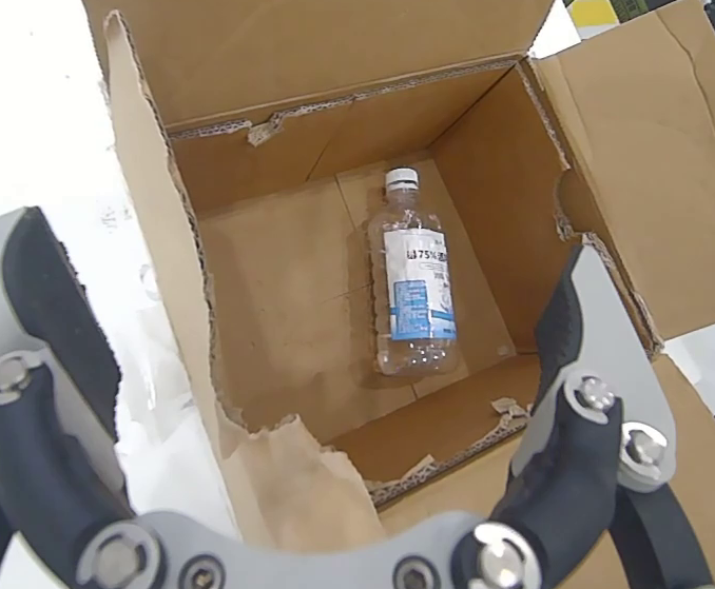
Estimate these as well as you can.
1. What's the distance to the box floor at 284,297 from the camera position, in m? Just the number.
0.444
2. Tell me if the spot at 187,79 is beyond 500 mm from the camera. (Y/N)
N
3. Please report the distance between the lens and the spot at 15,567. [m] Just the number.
0.352
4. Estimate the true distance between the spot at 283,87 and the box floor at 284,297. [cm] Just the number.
20.1
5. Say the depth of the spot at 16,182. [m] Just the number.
0.383
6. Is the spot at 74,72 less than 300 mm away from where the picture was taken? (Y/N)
N
